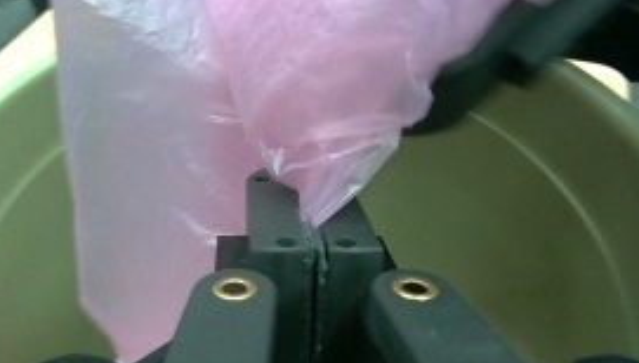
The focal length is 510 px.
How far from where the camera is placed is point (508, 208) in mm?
196

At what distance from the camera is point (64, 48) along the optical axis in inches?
4.64

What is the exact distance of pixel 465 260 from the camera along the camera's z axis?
0.214 meters

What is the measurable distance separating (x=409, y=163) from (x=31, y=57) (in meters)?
0.463

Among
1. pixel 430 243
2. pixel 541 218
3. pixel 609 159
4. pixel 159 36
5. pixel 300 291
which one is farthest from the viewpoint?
pixel 430 243

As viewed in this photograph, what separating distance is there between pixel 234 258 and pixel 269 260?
0.036 feet

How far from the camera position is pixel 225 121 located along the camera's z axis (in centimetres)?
11.5

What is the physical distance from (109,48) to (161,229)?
4.7 cm

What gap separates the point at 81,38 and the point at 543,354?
0.174 metres

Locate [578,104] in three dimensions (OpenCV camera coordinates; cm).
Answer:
(7.6, -2.3, 16.4)

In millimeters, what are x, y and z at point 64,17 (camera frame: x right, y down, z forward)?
(-60, -39, 115)

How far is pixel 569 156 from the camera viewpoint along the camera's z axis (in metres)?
0.171

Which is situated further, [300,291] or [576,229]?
[576,229]

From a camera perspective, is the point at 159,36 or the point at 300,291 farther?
the point at 159,36

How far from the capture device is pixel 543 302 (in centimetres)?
18.4

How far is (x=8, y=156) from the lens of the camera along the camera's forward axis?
0.543ft

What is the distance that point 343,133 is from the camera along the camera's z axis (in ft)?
0.313

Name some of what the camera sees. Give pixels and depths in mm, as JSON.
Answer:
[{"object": "pink bag", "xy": [248, 62], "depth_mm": 101}]
